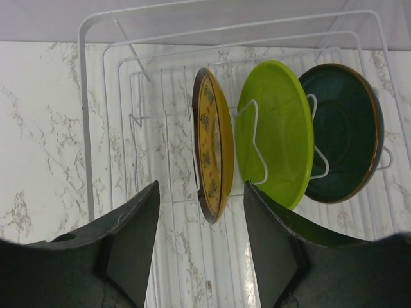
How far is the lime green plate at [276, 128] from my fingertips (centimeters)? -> 10.9 cm
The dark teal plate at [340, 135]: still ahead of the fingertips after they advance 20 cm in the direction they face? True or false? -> false
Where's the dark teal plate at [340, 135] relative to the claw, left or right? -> right
